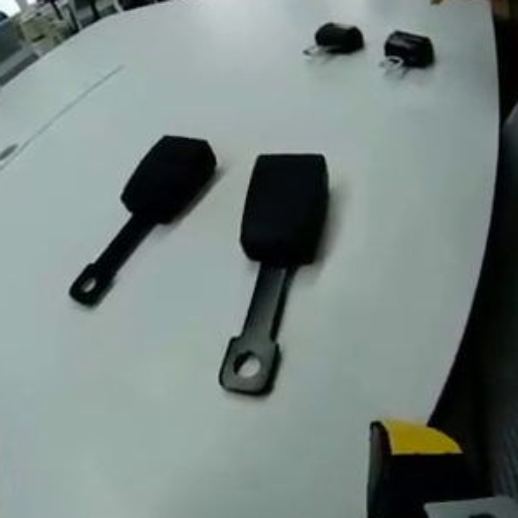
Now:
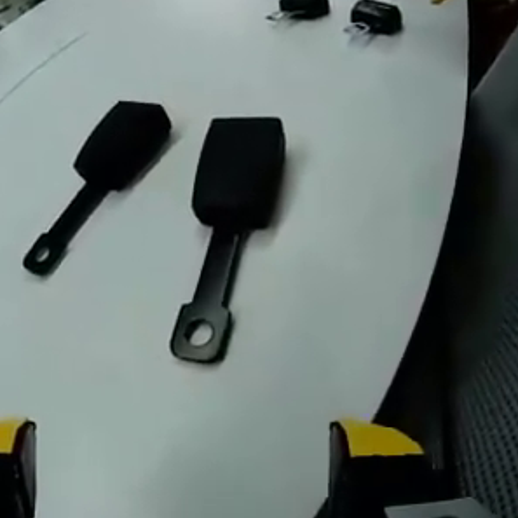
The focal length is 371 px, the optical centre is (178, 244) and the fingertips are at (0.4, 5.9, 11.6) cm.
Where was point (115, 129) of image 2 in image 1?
[162, 164]
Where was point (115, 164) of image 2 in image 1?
[162, 198]
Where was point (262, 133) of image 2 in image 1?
[306, 169]
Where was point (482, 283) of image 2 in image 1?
[517, 315]
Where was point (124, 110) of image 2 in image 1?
[170, 145]
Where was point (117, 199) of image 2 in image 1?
[164, 232]
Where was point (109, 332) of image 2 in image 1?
[156, 363]
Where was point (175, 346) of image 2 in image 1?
[223, 377]
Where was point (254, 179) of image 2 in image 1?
[300, 215]
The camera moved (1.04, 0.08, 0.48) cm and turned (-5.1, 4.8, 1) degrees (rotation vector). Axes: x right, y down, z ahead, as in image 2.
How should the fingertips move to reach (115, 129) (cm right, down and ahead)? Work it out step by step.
In image 1: (162, 164)
Lens distortion: too large to triangulate
Estimated depth: about 27.0 cm
Right of the camera: about -4.7 cm
Down from the camera: about -8.7 cm
Offset = (right, down, depth) - fingertips = (-4.7, -8.7, 27.0) - (0.4, 5.9, 11.6) = (-5.1, -14.6, 15.4) cm
Between the fingers? no
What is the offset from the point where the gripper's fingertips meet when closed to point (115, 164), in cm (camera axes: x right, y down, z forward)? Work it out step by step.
In image 1: (162, 198)
Lens distortion: too large to triangulate
Estimated depth: about 25.9 cm
Right of the camera: about -4.5 cm
Down from the camera: about -5.7 cm
Offset = (right, down, depth) - fingertips = (-4.5, -5.7, 25.9) - (0.4, 5.9, 11.6) = (-4.9, -11.6, 14.3) cm
Between the fingers? no
